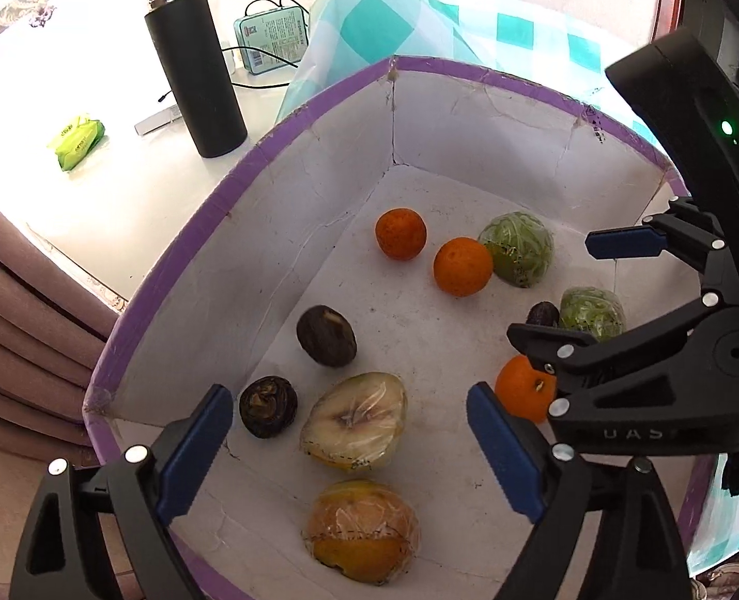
In the actual world, the surface at (416, 439) is how far from the surface at (404, 528)? 69 mm
How far into the scene is the surface at (418, 106), counting from the camera? 232 mm
Find which of the surface at (273, 320) and the surface at (497, 425) lies farther from the camera. the surface at (273, 320)
Compared with the surface at (404, 528), is the surface at (292, 33) closer to the camera? (yes/no) no
how far away is the surface at (416, 439) from the camera in this shot 184 mm
what is distance of the surface at (387, 563) to the camera 107 mm
If you measured straight from the surface at (273, 320) to the surface at (497, 425) with a ruler, what would you get? 168 mm
